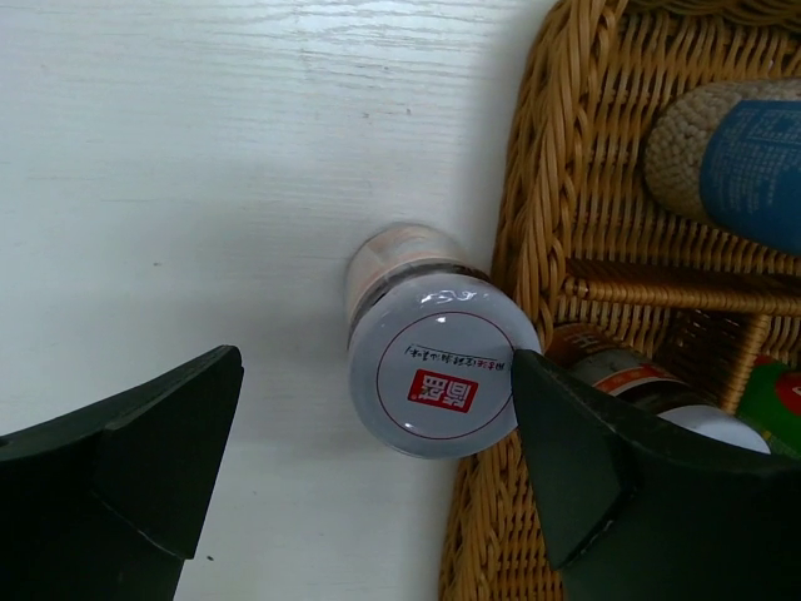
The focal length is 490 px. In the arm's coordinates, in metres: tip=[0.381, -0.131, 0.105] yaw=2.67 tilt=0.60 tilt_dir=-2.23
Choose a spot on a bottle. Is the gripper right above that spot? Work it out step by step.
Bottle: at (438, 332)
Going straight down, the gripper lands at: (373, 360)
Error right in the image ≈ 0.019 m
Error up in the image ≈ 0.009 m
Image right, in the arm's axes = (cos(yaw), sin(yaw)) = (cos(2.67), sin(2.67)) = (-0.891, 0.454)
Image up, in the arm's axes = (-sin(yaw), cos(yaw)) = (-0.454, -0.891)
Move = error right × image right + error up × image up = 0.019 × (-0.891, 0.454) + 0.009 × (-0.454, -0.891) = (-0.021, 0.001) m
Goal = tip + move = (0.381, -0.131) + (-0.021, 0.001) = (0.360, -0.130) m
Distance to move = √((-0.021)² + 0.001²) = 0.021 m
Lined up (within 0.02 m)? 0.021 ≥ 0.02, so no
